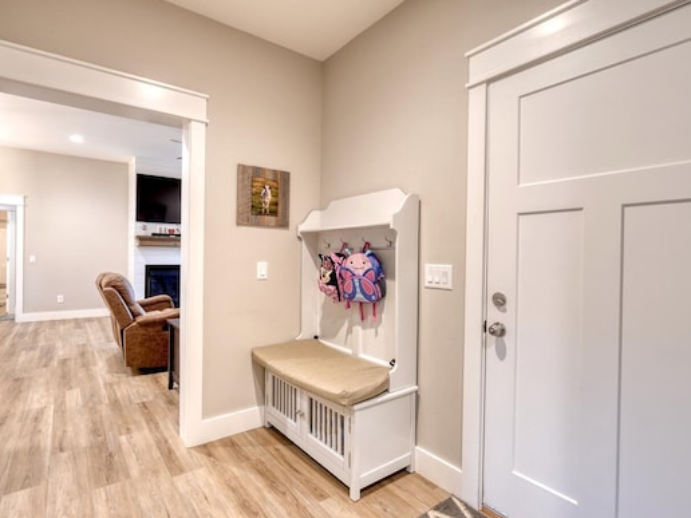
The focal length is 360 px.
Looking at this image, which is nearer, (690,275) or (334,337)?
(690,275)

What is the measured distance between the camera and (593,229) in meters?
1.38

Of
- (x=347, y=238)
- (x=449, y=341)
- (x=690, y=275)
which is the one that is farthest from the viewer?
(x=347, y=238)

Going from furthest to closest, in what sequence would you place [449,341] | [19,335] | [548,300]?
[19,335] → [449,341] → [548,300]

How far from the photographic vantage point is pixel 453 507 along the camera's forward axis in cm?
168

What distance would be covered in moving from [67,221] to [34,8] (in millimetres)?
5364

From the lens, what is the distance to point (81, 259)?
5946 millimetres

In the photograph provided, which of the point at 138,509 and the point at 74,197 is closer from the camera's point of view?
the point at 138,509

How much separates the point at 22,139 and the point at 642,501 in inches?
288

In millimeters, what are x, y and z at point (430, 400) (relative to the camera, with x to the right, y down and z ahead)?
(436, 744, 1905)

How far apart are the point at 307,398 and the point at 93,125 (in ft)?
14.9

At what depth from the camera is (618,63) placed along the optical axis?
132 cm

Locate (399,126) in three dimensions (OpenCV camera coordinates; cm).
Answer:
(30, -76, 206)

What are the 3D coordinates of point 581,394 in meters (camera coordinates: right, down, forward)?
(0.88, 0.51, 1.41)

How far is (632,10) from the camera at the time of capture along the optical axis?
127cm

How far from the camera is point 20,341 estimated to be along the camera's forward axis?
170 inches

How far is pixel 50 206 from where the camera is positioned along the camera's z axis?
5647mm

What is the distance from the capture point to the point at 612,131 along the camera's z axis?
4.39 ft

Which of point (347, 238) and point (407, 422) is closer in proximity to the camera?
point (407, 422)

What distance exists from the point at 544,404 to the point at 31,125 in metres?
6.15

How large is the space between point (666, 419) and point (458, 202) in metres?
1.09

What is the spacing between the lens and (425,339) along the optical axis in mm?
1929

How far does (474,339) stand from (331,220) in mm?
1197
